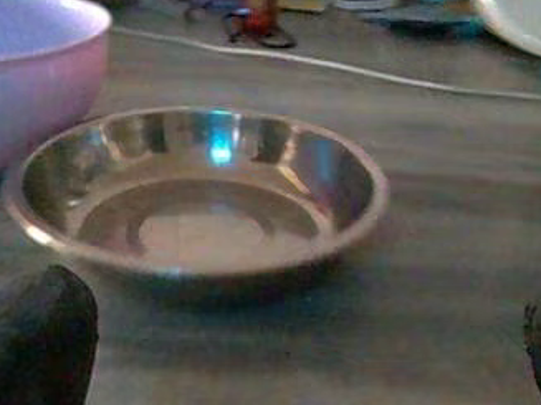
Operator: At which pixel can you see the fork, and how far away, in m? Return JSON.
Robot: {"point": null, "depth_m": null}
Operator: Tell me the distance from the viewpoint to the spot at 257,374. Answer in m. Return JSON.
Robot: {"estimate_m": 0.192}
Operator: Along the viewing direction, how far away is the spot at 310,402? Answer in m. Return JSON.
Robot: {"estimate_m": 0.183}
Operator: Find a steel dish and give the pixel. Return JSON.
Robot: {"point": [196, 192]}
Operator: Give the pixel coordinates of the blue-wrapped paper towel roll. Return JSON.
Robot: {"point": null}
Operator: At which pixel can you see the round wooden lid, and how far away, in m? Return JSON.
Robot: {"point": null, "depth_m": null}
